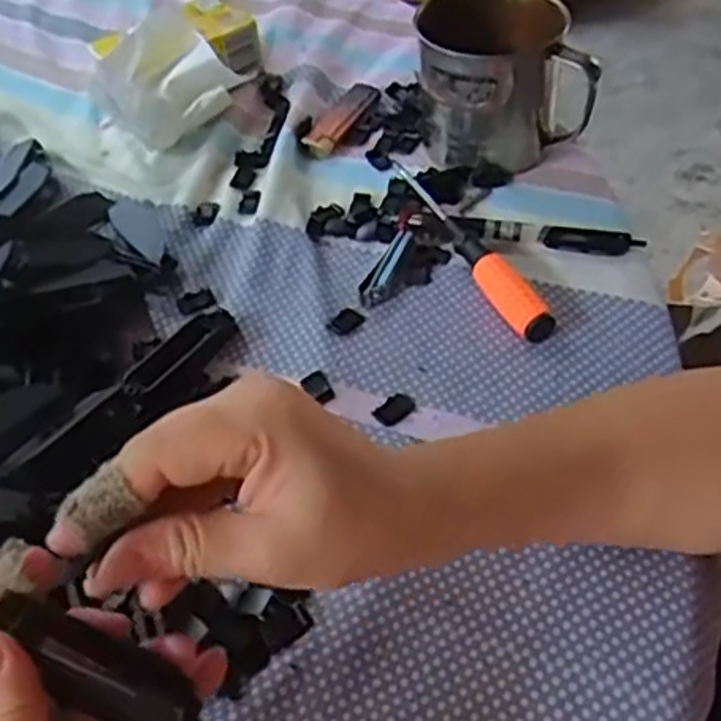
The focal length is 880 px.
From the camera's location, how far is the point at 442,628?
36.9 centimetres

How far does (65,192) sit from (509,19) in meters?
0.311

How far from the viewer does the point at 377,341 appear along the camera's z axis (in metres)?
0.475

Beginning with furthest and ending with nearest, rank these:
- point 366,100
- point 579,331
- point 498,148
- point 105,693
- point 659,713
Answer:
point 366,100 > point 498,148 > point 579,331 > point 659,713 > point 105,693

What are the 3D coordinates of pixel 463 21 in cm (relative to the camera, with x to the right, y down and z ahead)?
(6.3, -20.9, 53.2)

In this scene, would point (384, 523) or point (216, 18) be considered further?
point (216, 18)

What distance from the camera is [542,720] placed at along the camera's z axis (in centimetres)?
34.3

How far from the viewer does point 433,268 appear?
51.1cm

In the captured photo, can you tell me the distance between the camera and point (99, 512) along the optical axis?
0.268m

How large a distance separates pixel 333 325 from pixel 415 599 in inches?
6.44

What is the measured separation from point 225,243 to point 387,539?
11.47 inches

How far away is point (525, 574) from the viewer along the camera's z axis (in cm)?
38.1

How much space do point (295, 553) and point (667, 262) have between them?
1.546 meters

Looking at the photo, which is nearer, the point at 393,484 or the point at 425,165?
the point at 393,484

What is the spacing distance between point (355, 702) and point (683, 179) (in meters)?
1.751

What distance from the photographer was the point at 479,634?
0.366 meters

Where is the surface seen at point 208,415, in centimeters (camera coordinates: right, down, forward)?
(-4.6, 1.7, 27.3)

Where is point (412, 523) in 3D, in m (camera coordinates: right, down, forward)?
(0.018, 0.055, 0.299)

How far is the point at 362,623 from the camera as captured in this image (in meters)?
0.368

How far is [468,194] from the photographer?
55.6 cm

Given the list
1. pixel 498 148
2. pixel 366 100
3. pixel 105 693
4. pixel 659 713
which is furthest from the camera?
pixel 366 100

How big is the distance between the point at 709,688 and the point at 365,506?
0.174 m
